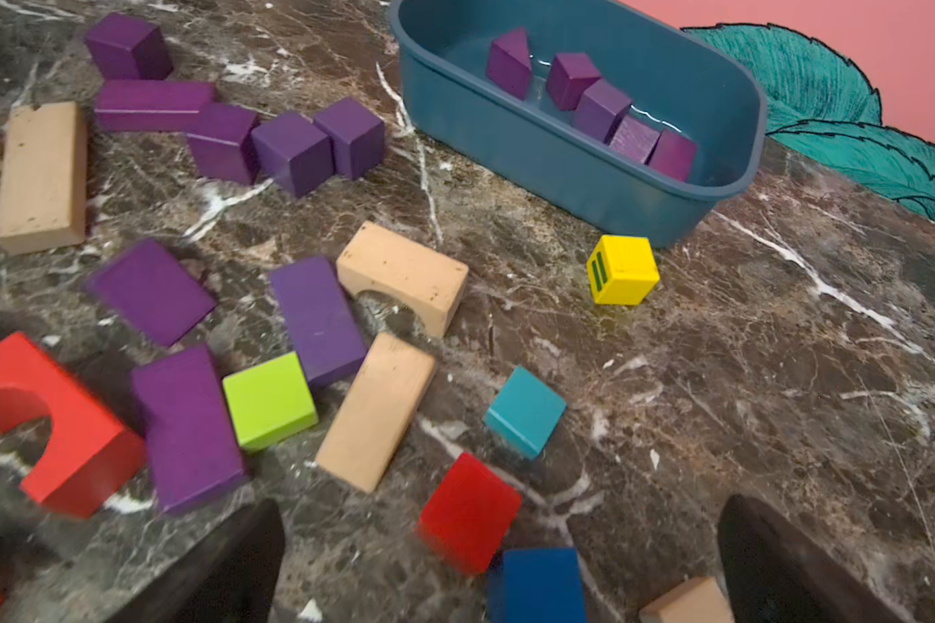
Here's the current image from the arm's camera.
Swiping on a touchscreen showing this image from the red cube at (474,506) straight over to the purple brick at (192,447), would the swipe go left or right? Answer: left
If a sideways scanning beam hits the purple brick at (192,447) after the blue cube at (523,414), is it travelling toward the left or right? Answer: left
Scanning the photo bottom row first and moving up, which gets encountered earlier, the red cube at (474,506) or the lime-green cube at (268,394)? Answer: the red cube
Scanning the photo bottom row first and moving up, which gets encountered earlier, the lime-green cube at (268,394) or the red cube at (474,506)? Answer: the red cube
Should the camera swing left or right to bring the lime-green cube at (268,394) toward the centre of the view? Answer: left
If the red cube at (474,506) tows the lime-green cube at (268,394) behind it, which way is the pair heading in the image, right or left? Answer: right
